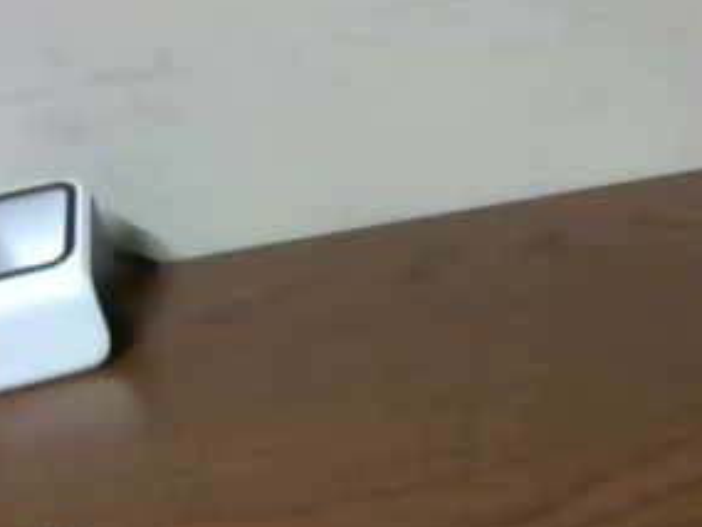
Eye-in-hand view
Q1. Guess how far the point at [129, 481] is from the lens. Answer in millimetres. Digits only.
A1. 403

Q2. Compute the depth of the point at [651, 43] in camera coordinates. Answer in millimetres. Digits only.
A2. 545

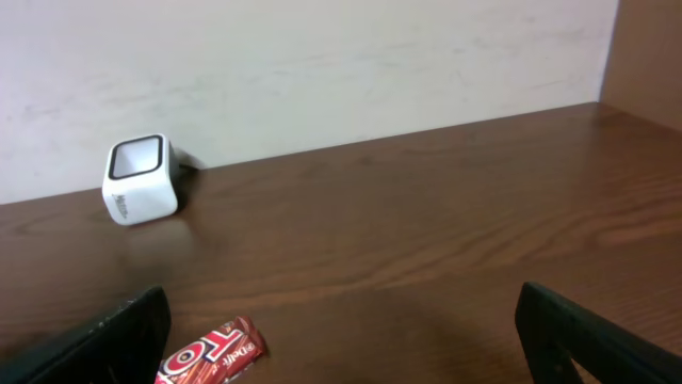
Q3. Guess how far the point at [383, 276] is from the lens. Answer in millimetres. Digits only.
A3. 330

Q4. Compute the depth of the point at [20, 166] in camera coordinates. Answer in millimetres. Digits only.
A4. 562

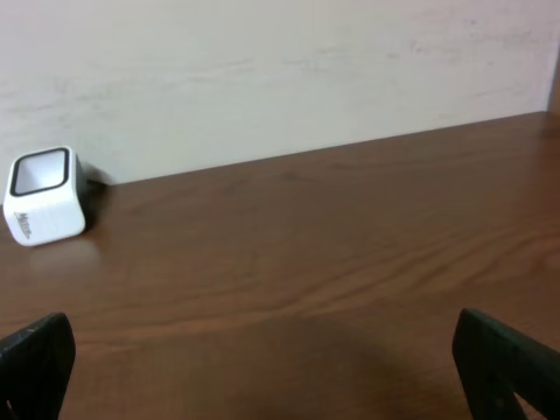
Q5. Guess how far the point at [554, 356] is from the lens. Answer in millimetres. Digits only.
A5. 72

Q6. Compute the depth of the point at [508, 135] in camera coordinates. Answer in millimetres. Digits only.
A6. 587

